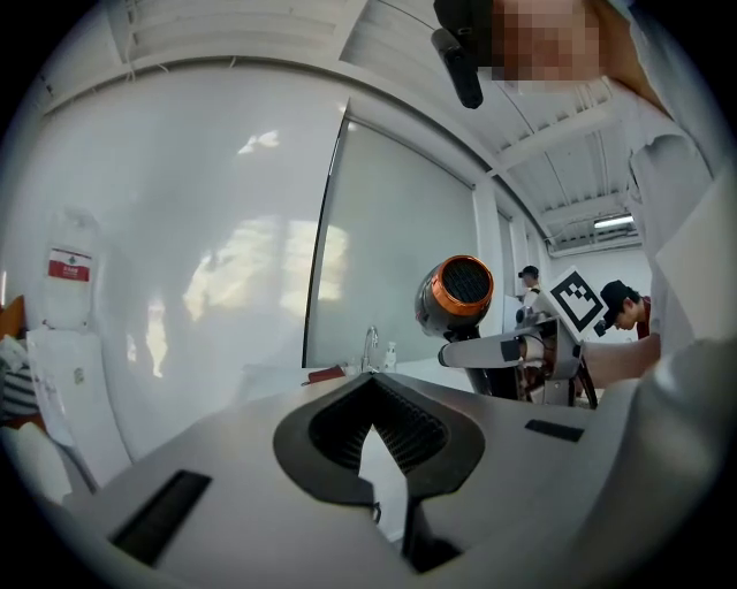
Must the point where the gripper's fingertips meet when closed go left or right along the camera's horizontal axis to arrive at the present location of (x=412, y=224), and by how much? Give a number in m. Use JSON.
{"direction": "right", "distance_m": 0.342}

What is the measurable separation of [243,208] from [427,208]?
133.7cm

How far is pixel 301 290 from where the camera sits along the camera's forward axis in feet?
2.384

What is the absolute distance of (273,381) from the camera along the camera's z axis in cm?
60.1

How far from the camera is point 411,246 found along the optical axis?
1.225 metres

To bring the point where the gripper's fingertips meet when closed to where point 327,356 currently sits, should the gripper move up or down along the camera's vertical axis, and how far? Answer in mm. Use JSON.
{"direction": "down", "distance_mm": 289}

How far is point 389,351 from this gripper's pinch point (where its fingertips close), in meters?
0.731

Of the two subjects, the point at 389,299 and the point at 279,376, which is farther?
the point at 389,299

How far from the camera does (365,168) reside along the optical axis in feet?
3.702

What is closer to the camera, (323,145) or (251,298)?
(251,298)

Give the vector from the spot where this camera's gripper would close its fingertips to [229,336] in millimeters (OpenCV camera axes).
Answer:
(-558, 125, 473)

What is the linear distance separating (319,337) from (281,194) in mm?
738

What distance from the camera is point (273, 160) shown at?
0.707 metres

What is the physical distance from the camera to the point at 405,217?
4.050ft

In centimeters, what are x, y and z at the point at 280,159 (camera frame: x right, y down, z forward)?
(-45.0, -69.4, 72.2)

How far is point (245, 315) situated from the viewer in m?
0.620

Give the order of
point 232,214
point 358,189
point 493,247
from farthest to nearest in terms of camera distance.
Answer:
1. point 493,247
2. point 358,189
3. point 232,214

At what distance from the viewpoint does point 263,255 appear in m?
0.670

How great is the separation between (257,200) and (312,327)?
67.3 centimetres

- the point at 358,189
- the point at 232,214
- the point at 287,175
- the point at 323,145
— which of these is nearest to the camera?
the point at 232,214

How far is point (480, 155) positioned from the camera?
1457mm

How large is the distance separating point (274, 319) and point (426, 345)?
1.006 meters

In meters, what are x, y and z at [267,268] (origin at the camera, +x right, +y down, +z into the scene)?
(-0.418, -0.100, 0.674)

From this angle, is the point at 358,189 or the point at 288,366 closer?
the point at 288,366

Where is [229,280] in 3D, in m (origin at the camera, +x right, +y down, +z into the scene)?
(-0.559, -0.049, 0.604)

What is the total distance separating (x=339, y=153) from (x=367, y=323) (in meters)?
1.199

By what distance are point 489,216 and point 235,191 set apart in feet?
7.464
